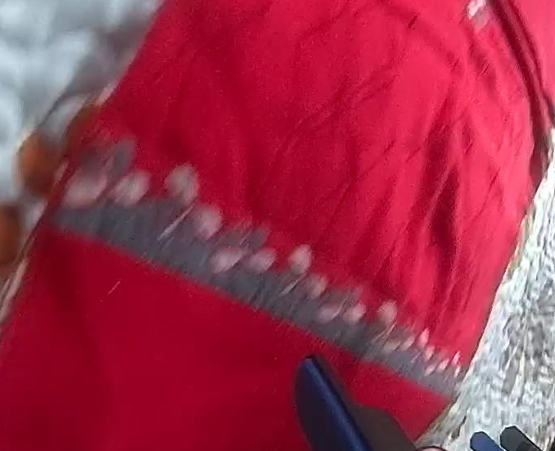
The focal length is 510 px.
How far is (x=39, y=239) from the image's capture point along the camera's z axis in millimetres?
147

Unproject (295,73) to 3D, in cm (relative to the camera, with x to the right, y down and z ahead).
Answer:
(0.9, -5.9, 19.2)

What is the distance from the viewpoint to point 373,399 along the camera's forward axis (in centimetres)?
31.4

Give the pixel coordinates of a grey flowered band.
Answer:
(224, 260)

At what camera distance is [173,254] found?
18.1cm

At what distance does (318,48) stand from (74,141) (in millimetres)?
107

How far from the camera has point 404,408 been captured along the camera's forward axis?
35.1cm

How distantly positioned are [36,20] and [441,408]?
0.41 metres

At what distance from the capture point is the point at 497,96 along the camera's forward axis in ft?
1.13

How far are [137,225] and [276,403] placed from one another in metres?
0.14

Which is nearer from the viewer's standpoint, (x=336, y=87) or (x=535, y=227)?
(x=336, y=87)

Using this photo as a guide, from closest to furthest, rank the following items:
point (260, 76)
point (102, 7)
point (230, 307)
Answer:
point (102, 7) → point (260, 76) → point (230, 307)

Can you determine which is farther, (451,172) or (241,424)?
(451,172)

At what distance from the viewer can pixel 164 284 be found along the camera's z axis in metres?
0.18

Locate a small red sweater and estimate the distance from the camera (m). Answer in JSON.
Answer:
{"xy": [306, 80], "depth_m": 0.197}

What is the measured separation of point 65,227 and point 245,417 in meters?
0.14

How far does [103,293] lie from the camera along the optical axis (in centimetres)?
16.6

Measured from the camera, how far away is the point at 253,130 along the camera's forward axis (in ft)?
0.61

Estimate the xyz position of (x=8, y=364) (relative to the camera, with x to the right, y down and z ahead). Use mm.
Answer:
(-90, 49, 150)
